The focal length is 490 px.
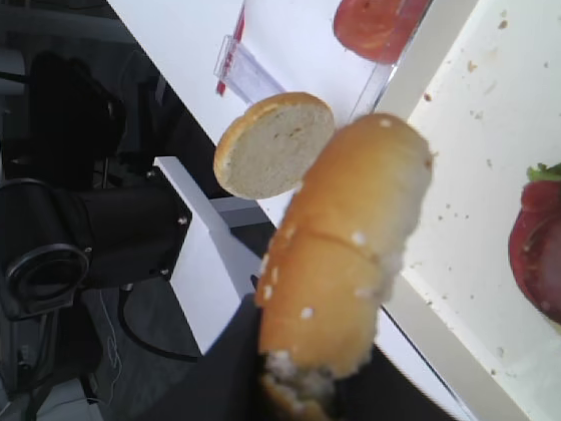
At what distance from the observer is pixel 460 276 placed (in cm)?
27.6

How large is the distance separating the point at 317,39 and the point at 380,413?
0.309 meters

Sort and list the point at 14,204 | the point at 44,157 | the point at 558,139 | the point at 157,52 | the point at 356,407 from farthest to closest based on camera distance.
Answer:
the point at 44,157, the point at 157,52, the point at 14,204, the point at 558,139, the point at 356,407

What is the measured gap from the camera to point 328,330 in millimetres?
80

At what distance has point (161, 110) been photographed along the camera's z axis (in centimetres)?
190.9

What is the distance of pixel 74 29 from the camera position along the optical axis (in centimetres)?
204.3

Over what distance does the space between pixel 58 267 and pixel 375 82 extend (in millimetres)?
287

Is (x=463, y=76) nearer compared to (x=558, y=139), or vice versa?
(x=558, y=139)

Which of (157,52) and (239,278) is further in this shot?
(157,52)

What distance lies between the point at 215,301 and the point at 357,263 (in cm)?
42.7

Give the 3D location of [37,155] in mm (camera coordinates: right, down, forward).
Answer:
(-847, -192, 1746)

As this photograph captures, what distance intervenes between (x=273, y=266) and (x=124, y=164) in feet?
6.028

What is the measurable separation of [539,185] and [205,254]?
0.314m

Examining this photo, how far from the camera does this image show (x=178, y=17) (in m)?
0.484

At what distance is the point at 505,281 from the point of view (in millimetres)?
255

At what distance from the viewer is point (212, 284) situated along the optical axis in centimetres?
47.9

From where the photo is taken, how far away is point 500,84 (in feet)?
0.801

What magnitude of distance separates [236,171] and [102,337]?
110.18 inches

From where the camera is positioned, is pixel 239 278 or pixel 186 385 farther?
pixel 239 278

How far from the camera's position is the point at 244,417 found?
76 millimetres

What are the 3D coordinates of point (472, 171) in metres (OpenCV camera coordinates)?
(0.104, -0.021, 0.262)

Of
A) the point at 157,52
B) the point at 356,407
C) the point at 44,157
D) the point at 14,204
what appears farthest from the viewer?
the point at 44,157

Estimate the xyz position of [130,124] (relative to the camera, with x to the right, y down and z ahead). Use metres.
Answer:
(-0.590, -0.339, 1.949)
